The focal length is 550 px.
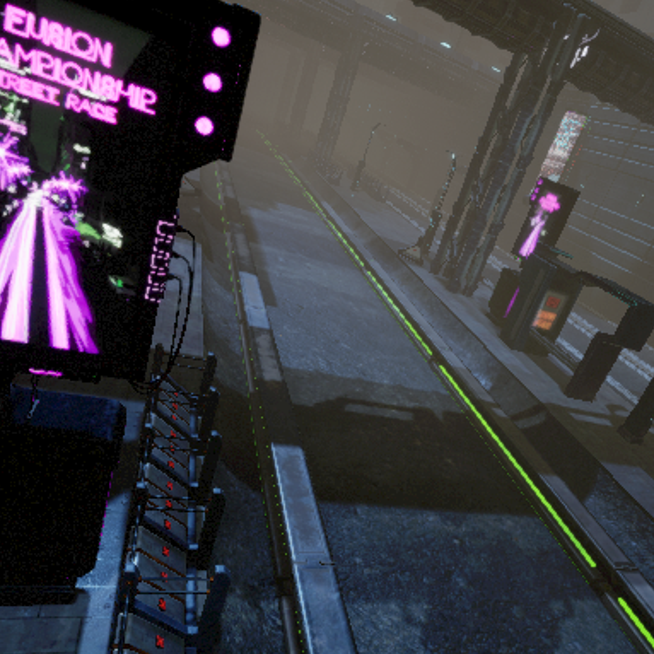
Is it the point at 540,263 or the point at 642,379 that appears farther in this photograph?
the point at 642,379

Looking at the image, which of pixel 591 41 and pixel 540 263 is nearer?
pixel 540 263

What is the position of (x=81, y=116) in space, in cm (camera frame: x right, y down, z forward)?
(-177, -152, 451)

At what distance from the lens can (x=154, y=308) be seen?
5090 mm

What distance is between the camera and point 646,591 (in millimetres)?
9449

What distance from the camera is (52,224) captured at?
477 cm

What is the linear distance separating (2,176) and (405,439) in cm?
1097

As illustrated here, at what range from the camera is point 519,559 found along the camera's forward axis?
10519 millimetres

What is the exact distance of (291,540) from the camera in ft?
27.6

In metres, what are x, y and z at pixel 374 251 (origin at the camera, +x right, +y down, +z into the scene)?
(2.88, -4.13, 31.38)

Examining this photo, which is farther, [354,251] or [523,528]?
[354,251]

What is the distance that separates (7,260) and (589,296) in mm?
36146

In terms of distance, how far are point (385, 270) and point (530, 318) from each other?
348 inches

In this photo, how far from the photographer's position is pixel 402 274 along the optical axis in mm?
27609

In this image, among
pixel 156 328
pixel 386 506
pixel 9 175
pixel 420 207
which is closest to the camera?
pixel 9 175

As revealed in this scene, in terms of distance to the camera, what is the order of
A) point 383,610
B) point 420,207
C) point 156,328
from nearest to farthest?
point 383,610, point 156,328, point 420,207

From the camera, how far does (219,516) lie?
669 cm

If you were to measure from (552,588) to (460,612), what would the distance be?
248 centimetres

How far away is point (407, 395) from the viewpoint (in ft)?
53.4

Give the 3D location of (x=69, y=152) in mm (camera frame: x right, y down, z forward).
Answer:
(-1901, -1283, 4595)

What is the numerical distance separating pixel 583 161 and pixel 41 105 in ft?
134

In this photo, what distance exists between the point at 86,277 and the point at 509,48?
22.6m

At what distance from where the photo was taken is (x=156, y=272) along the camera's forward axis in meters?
4.96
